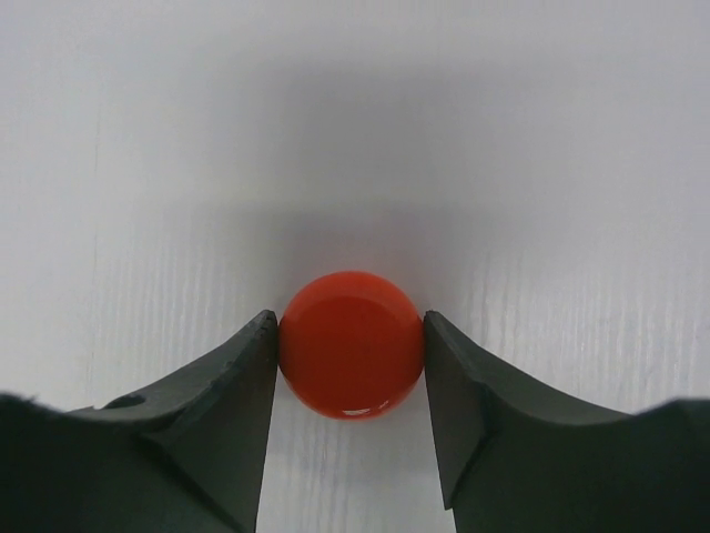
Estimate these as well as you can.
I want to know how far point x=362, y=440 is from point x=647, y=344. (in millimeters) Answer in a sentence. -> As the crow flies, point x=362, y=440 to point x=647, y=344 is 104 millimeters.
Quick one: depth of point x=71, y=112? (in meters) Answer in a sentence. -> In this image, the depth of point x=71, y=112 is roughly 0.158 meters.
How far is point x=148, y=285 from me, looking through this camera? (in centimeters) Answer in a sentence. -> Point x=148, y=285 is at a depth of 15.9 centimeters.
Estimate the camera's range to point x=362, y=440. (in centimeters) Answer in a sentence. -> Along the camera's viewing axis, point x=362, y=440 is 15.6 centimeters out.
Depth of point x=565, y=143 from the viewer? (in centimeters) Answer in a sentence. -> The camera is separated from point x=565, y=143 by 14.5 centimeters.
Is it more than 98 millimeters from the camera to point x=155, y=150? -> Yes.
